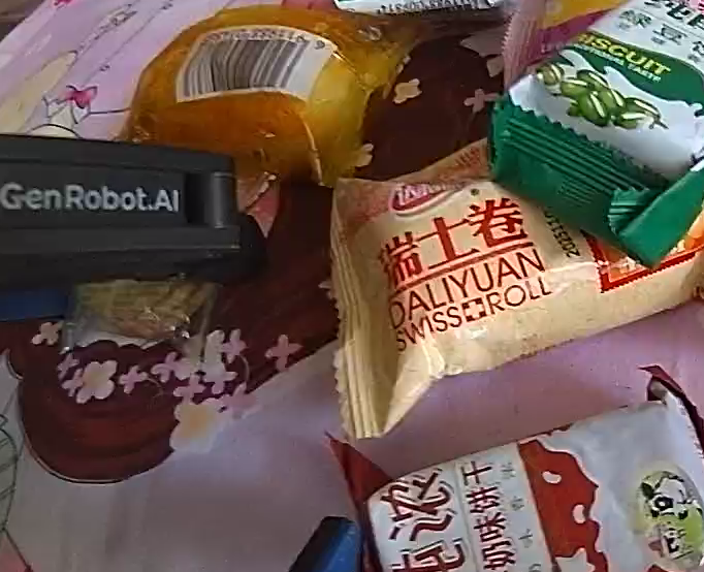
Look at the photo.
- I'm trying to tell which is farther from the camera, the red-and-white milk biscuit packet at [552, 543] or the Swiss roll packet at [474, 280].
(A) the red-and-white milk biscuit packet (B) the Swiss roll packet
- (B)
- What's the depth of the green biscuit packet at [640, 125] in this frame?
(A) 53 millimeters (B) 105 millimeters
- (B)
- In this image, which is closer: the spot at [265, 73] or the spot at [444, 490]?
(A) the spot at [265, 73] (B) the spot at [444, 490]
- (B)
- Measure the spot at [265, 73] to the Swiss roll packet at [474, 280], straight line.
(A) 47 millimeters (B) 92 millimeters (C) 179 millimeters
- (B)
